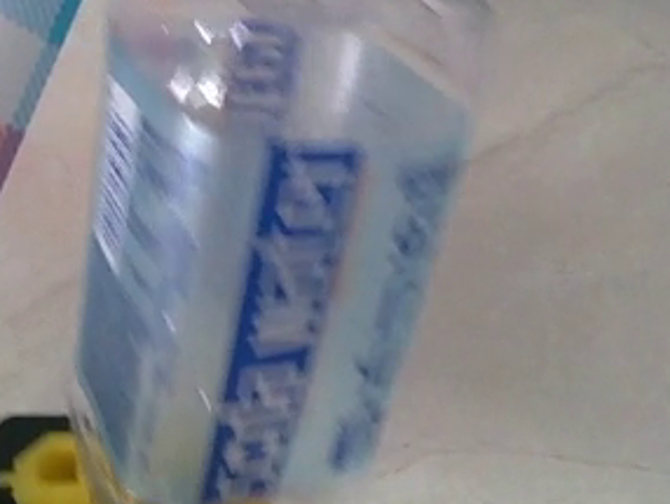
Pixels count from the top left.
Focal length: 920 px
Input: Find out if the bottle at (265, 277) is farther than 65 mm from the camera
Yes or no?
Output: yes
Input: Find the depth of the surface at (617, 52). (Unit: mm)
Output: I'd estimate 442 mm.
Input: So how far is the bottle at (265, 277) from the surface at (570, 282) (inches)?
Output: About 11.8 in apart.
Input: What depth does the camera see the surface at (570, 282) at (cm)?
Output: 42.3 cm from the camera.
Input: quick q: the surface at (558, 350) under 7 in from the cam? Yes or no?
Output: no
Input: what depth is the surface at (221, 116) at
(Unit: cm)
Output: 13.3 cm.
